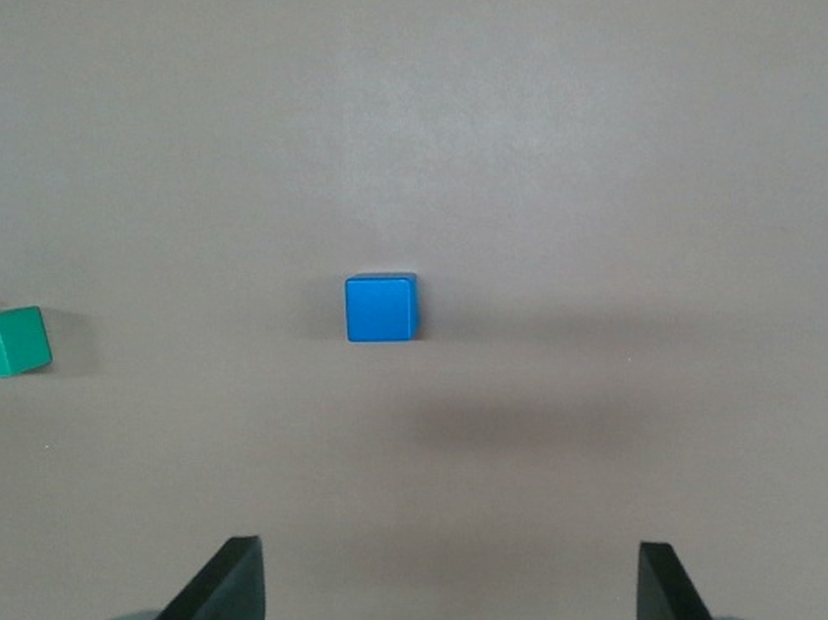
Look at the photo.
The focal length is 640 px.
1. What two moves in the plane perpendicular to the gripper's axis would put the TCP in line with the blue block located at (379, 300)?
left 7.8 centimetres, up 3.9 centimetres
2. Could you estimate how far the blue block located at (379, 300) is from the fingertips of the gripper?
approx. 34.8 centimetres
